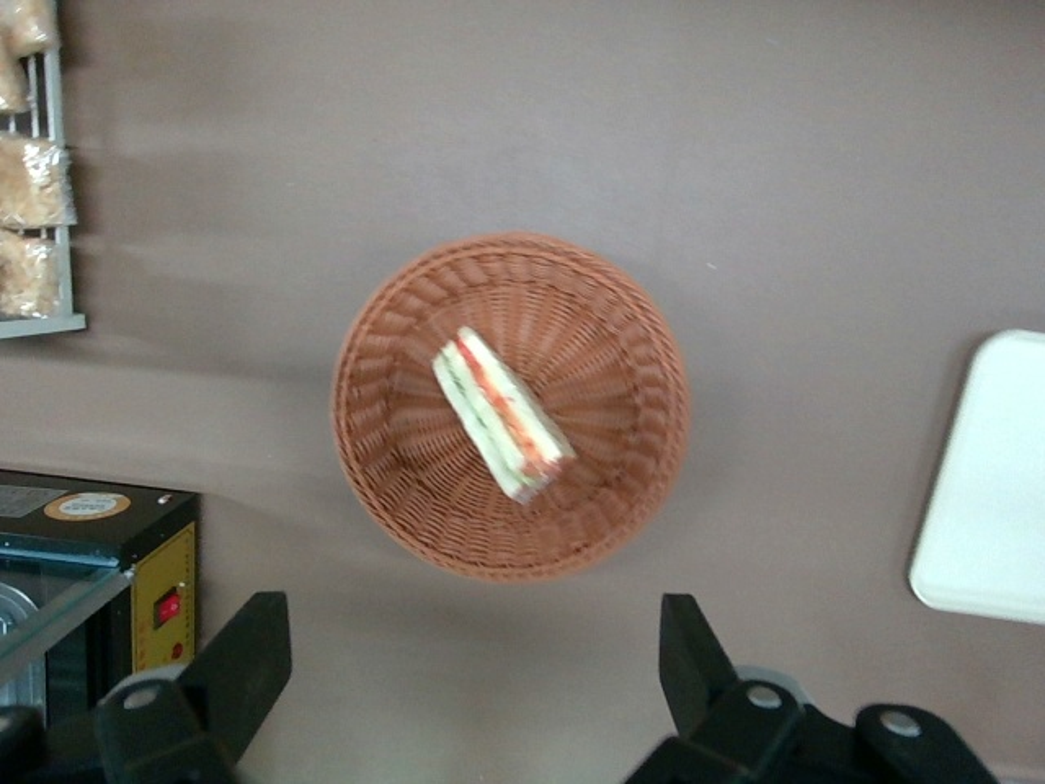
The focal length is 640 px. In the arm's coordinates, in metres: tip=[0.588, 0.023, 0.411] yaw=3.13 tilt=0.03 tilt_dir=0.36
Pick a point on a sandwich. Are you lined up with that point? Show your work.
Sandwich: pixel (502, 417)
Going straight down, the gripper lands at: (520, 395)
Offset right in the image ≈ -0.013 m
Offset up in the image ≈ -0.015 m
Image right, in the arm's axes = (cos(yaw), sin(yaw)) = (cos(3.13), sin(3.13)) = (-1.000, 0.012)
Image up, in the arm's axes = (-sin(yaw), cos(yaw)) = (-0.012, -1.000)
Move = offset right · image right + offset up · image up = -0.013 · (-1.000, 0.012) + (-0.015) · (-0.012, -1.000) = (0.013, 0.015) m
Target = tip + move = (0.588, 0.023) + (0.013, 0.015) = (0.601, 0.038) m
Distance to move = √(0.013² + 0.015²) = 0.01985 m
Lined up (within 0.02 m)? 0.01985 < 0.02, so yes
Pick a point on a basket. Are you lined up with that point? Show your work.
Basket: pixel (394, 492)
Going straight down, the gripper lands at: (520, 395)
Offset right in the image ≈ -0.113 m
Offset up in the image ≈ -0.095 m
Image right, in the arm's axes = (cos(yaw), sin(yaw)) = (cos(3.13), sin(3.13)) = (-1.000, 0.012)
Image up, in the arm's axes = (-sin(yaw), cos(yaw)) = (-0.012, -1.000)
Move = offset right · image right + offset up · image up = -0.113 · (-1.000, 0.012) + (-0.095) · (-0.012, -1.000) = (0.114, 0.094) m
Target = tip + move = (0.588, 0.023) + (0.114, 0.094) = (0.702, 0.117) m
Distance to move = √(0.114² + 0.094²) = 0.148 m
Lined up (within 0.02 m)? 0.148 ≥ 0.02, so no
